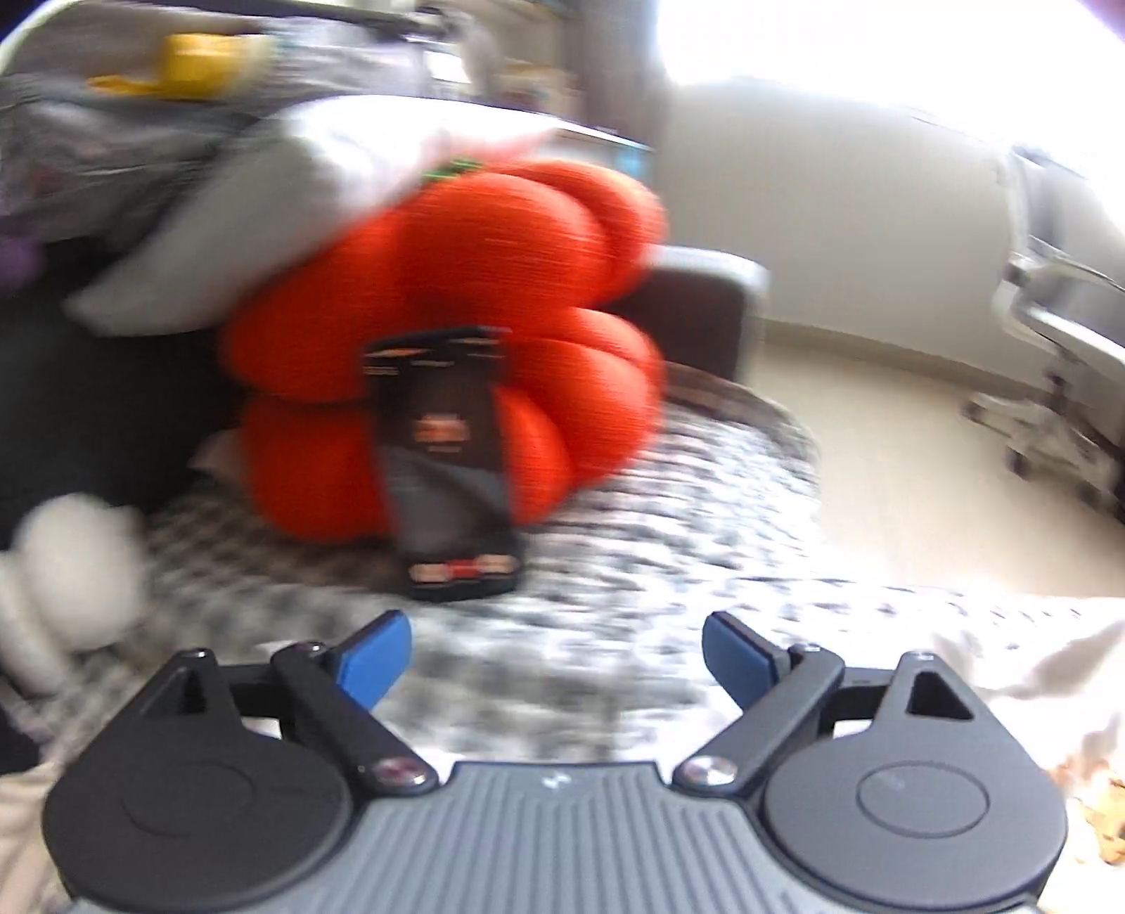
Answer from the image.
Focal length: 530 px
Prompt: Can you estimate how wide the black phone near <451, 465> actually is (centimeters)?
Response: ~7.1 cm

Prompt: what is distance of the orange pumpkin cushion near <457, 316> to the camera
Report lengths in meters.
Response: ~0.280 m

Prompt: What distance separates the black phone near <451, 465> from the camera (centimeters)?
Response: ~28.9 cm

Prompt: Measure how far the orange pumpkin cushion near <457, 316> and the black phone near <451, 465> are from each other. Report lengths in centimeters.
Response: ~8.4 cm

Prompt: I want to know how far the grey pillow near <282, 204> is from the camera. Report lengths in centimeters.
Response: ~22.3 cm

